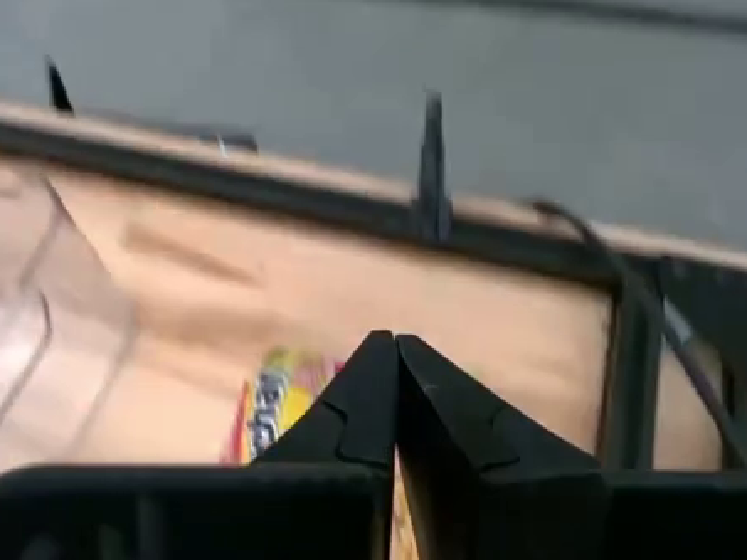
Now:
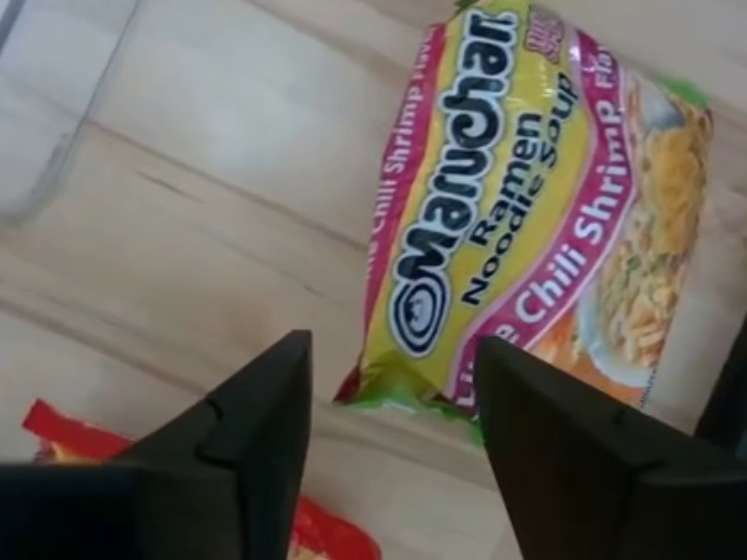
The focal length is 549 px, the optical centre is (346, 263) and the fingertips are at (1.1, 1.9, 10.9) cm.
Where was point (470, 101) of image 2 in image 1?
[258, 422]
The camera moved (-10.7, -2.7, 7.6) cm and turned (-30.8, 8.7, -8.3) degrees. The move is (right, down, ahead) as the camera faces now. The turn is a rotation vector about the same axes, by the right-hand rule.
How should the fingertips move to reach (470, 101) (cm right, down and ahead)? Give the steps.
In image 1: (258, 422)
Lens distortion: small
With the camera's turn undone = (258, 422) rotated by (30.8, -8.7, 8.3) degrees = (167, 99)
Disparity in x = 167 - 470 = -303 px
Pixels from centre = 167 - 346 = -179 px
Depth = (focal length * move right - pixels from centre * move ahead) / disparity = (549 * (-10.7) - (-179) * 7.6) / (-303) = (-5874.3 - (-1360.4)) / (-303) = -4513.9 / (-303) = 14.9 cm
Right of the camera = (x - centre x) * depth / focal length = (470 - 346) * 14.9 / 549 = 3.4 cm
Down from the camera = (y - centre y) * depth / focal length = (101 - 263) * 14.9 / 549 = -4.4 cm
Offset = (right, down, depth) - fingertips = (3.4, -4.4, 14.9) - (1.1, 1.9, 10.9) = (2.3, -6.3, 4.0) cm
Is that point where the fingertips would close? no
